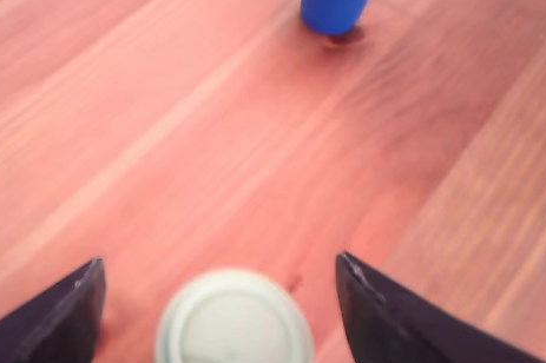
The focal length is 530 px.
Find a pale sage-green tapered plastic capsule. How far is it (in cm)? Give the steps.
Pixel: (232, 349)
Edge pixels: (155, 350), (313, 350)
Size in pixels = 313 − 155 = 158 px
Real size ≈ 3.6 cm
Distance = focal length × real size / size in pixels = 530 × 3.6 / 158 = 12.1 cm
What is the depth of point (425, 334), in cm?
8.6
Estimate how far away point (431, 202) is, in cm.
18.6
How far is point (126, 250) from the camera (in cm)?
17.6
